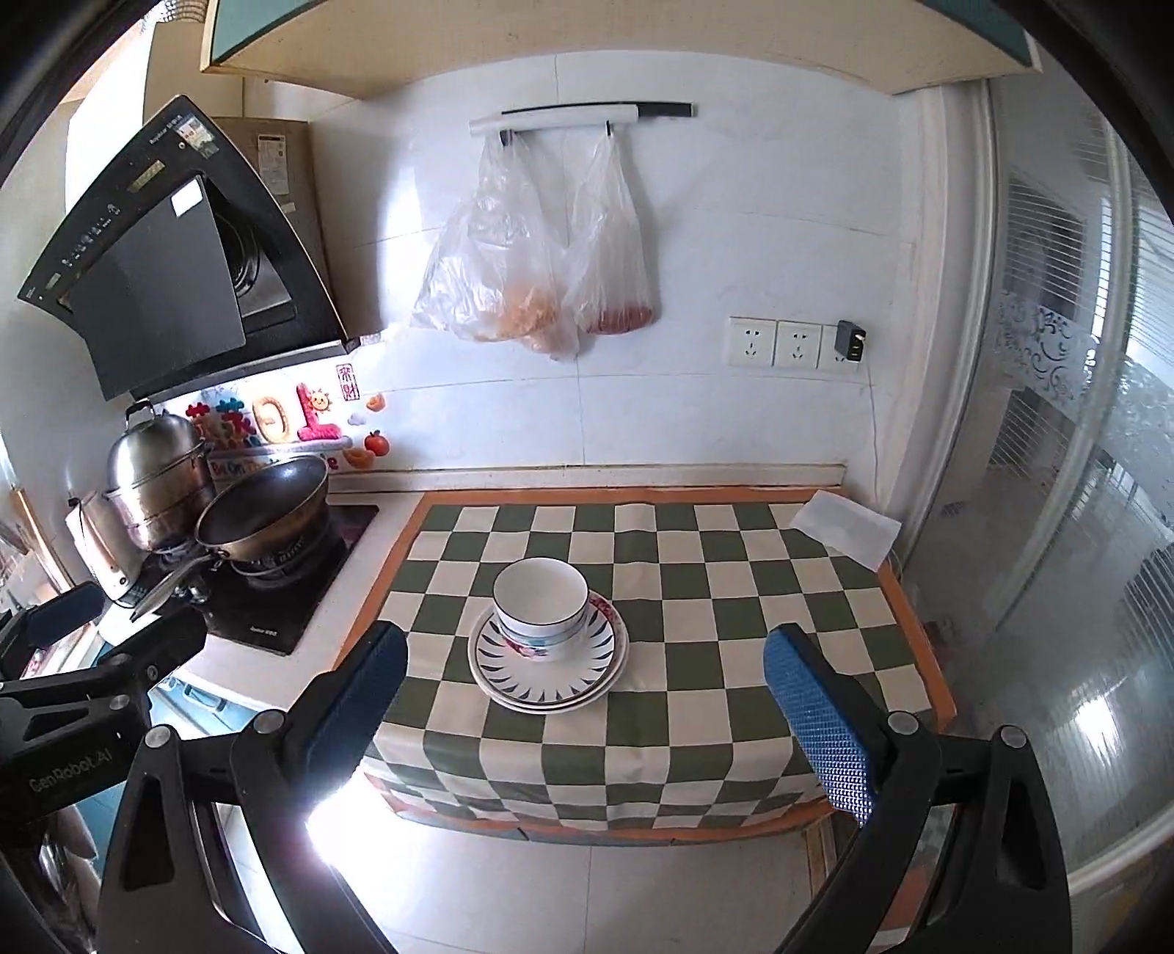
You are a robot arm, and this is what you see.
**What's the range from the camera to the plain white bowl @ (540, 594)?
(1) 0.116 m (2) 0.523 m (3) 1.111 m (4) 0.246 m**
(2)

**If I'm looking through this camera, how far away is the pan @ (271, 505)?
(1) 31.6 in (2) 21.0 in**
(1)

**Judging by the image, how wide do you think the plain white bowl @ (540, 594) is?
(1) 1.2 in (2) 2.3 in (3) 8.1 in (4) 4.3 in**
(4)

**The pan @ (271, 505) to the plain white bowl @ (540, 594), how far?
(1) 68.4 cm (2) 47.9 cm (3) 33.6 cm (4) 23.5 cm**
(1)

